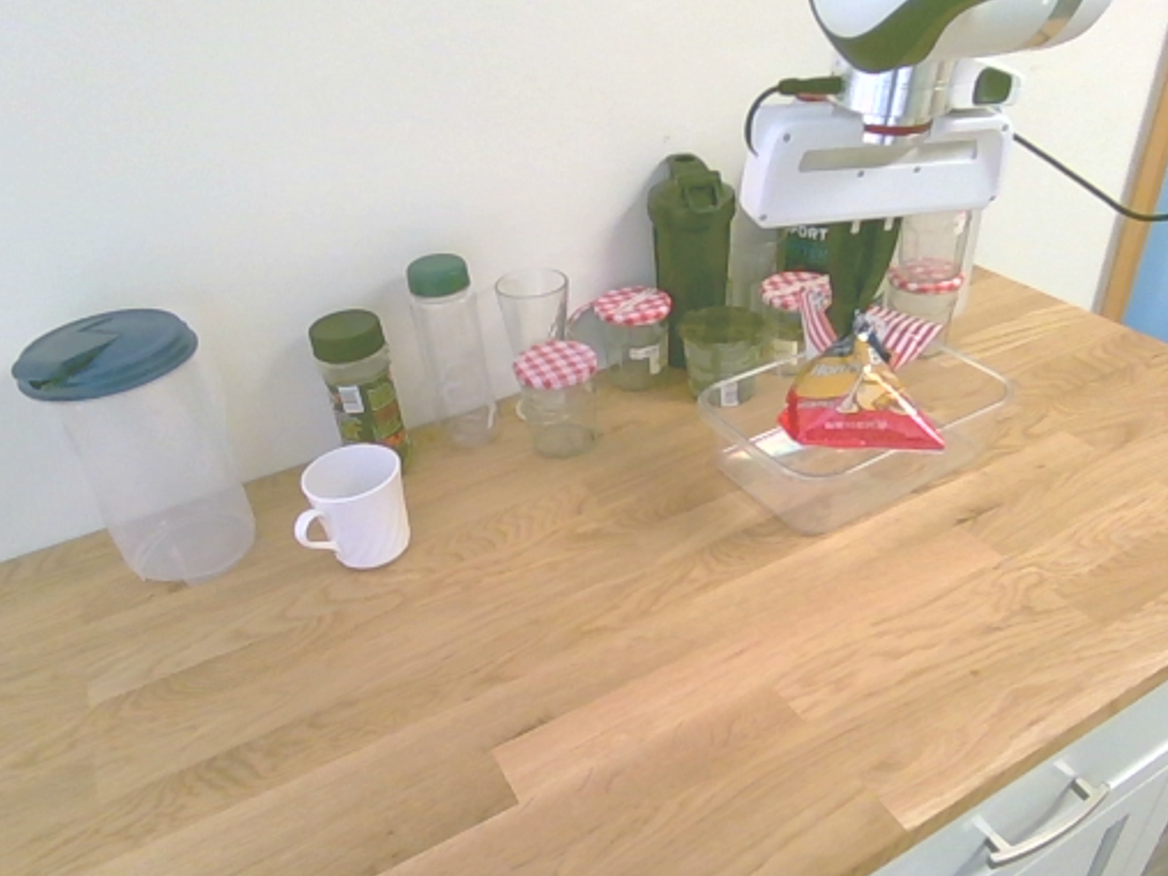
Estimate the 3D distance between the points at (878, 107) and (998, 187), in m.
0.139
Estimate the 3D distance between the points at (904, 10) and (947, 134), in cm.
21.4
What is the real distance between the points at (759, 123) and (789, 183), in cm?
4.5
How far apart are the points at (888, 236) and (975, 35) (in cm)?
21.1
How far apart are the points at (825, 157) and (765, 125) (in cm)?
4.9
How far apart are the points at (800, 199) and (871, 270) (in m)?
0.096
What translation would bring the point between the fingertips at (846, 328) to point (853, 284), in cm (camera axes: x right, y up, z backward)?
-0.4, 2.7, 3.6
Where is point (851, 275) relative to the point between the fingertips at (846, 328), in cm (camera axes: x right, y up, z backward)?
-0.7, 3.3, 4.2
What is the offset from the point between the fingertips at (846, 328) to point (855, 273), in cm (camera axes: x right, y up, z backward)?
-0.3, 3.5, 4.2
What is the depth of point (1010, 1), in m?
0.470
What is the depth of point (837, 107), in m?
0.616
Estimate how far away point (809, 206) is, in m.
0.646
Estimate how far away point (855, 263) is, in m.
0.693
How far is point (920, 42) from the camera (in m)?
0.462
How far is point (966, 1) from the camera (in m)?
0.429
